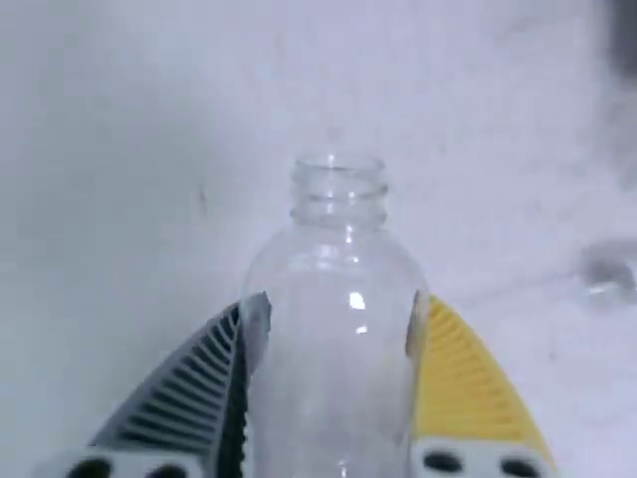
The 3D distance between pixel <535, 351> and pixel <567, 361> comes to 0.6 inches.
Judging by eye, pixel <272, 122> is 9.5 inches from the camera.
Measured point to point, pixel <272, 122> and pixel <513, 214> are 5.2 inches apart.
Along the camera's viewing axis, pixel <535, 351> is 8.9 inches out.
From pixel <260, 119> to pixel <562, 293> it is 7.0 inches.
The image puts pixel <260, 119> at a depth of 9.6 inches.
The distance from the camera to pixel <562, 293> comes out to 8.7 inches.
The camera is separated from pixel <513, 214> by 8.7 inches.
